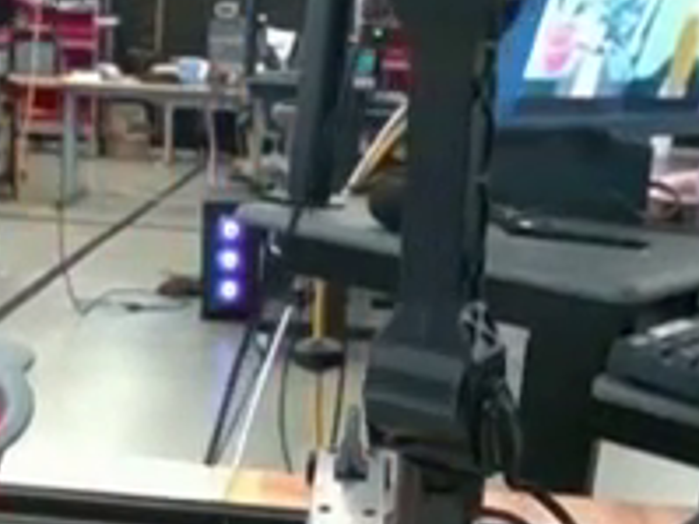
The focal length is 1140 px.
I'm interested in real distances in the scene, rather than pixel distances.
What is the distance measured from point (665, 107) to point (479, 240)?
27.84 inches

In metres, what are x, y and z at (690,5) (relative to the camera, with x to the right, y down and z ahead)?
(0.357, -0.267, 1.253)

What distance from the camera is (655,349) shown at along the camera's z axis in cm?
93.0

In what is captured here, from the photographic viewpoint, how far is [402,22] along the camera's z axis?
2.065 feet

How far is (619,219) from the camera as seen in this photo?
1.245 m

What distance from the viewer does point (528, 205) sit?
123.2cm

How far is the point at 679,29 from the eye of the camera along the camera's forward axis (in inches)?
49.34

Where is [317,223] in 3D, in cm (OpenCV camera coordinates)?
(-3.4, -3.7, 116.9)

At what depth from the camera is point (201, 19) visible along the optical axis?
502.7cm

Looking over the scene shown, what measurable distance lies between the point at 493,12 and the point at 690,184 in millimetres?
776

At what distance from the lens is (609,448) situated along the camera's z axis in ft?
3.286

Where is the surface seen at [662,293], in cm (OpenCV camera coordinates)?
(26.4, 2.9, 98.5)

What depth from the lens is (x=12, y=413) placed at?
0.337m

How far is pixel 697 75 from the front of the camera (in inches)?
52.58
